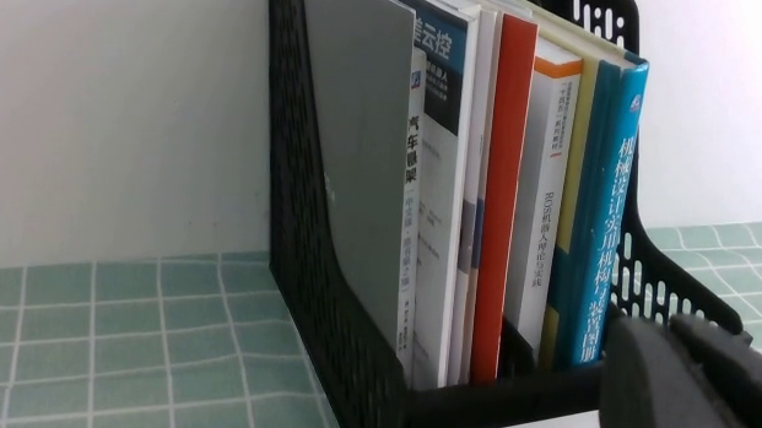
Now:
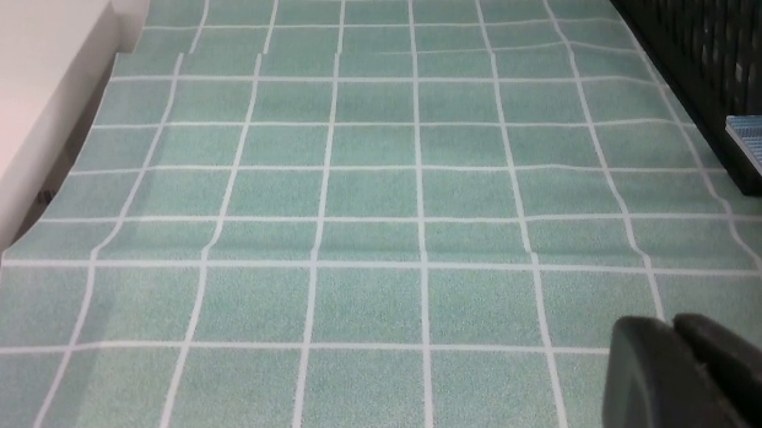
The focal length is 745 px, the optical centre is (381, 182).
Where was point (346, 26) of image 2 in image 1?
[22, 343]
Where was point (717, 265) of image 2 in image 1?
out of view
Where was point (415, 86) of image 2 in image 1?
[89, 422]
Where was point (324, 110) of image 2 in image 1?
out of view
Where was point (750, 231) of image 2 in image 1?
out of view
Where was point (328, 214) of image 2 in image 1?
out of view
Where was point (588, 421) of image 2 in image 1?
out of view
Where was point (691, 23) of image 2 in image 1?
[337, 349]
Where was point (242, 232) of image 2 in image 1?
out of view
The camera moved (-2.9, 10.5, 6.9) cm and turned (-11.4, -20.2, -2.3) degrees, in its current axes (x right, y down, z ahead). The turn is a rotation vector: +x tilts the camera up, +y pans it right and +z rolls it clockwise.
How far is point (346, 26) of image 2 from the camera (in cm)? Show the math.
Same point in image 1: (22, 343)
Lens distortion: small
Without the rotation = (22, 343) rotated by (11.4, 20.2, 2.3) degrees = (311, 175)
Disparity in y = 175 - 26 = 149 px
Pixels from centre = 175 - 182 = -7 px
Depth = (focal length × move down - pixels from centre × move ahead) / disparity = (745 × 10.5 - (-7) × 6.9) / 149 = (7822.5 - (-48.3)) / 149 = 7870.8 / 149 = 52.8 cm
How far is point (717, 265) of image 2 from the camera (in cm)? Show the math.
Same point in image 1: out of view, so can't triangulate
Depth ≈ 33.7 cm
